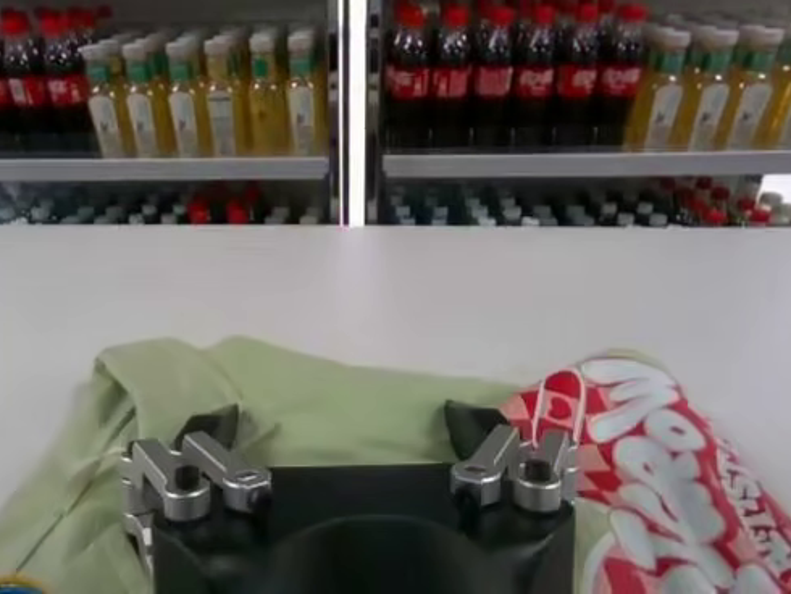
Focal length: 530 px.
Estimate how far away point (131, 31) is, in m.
1.101
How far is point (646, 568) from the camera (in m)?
0.174
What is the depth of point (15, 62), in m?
0.934
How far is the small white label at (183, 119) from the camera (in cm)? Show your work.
Actual size ≈ 11.2 cm
Edge pixels: (179, 92), (190, 156)
Size in pixels = sqrt((190 - 179)^2 + (156 - 92)^2) = 65 px
Distance = focal length * actual size / size in pixels = 530 * 11.2 / 65 = 91.3 cm
